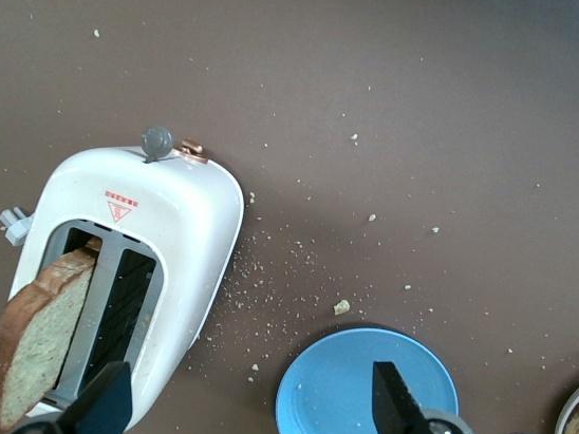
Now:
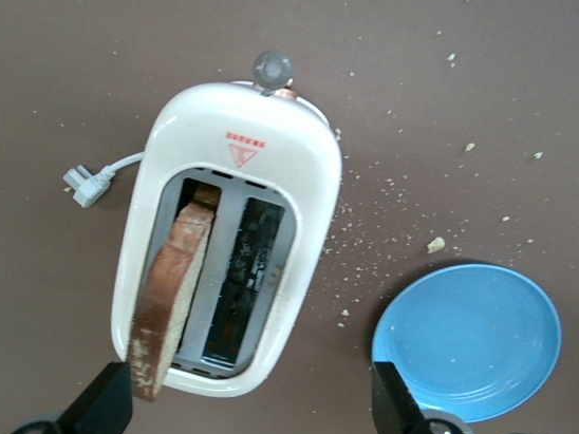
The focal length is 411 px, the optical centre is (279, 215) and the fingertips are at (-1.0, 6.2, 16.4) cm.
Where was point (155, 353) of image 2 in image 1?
out of view
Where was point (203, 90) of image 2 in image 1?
[92, 153]
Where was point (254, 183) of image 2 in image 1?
[129, 236]
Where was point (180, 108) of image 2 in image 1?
[68, 167]
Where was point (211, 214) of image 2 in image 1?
[92, 261]
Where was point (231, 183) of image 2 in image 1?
[111, 235]
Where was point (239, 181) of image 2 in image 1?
[117, 233]
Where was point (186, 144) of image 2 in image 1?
[71, 198]
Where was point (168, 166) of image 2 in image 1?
[55, 216]
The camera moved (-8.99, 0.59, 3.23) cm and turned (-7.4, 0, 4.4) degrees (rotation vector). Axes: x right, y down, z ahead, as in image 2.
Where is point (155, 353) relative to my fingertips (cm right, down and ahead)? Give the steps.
Same point in image 1: out of view, so can't triangulate
Estimated depth ≈ 21.0 cm
Right of the camera = (x - centre x) × depth / focal length = (155 - 279) × 21.0 / 411 = -6.3 cm
Down from the camera = (y - centre y) × depth / focal length = (353 - 215) × 21.0 / 411 = 7.1 cm
Offset = (right, down, depth) - fingertips = (-6.3, 7.1, 21.0) - (-1.0, 6.2, 16.4) = (-5.3, 0.9, 4.6) cm
Would closing now pinch that exact spot? no
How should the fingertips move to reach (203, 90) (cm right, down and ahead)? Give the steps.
Same point in image 1: (92, 153)
Lens distortion: small
With the camera's turn undone = (92, 153) rotated by (7.4, 0, -4.4) degrees = (81, 113)
Parallax in x = 81 - 203 = -122 px
Pixels from centre = 81 - 279 = -198 px
Depth = (focal length × move right - pixels from centre × move ahead) / parallax = (411 × (-8.99) - (-198) × 3.23) / (-122) = (-3694.89 - (-639.54)) / (-122) = -3055.35 / (-122) = 25.0 cm
Right of the camera = (x - centre x) × depth / focal length = (203 - 279) × 25.0 / 411 = -4.6 cm
Down from the camera = (y - centre y) × depth / focal length = (90 - 215) × 25.0 / 411 = -7.6 cm
Offset = (right, down, depth) - fingertips = (-4.6, -7.6, 25.0) - (-1.0, 6.2, 16.4) = (-3.6, -13.8, 8.6) cm
Would closing now pinch that exact spot? no
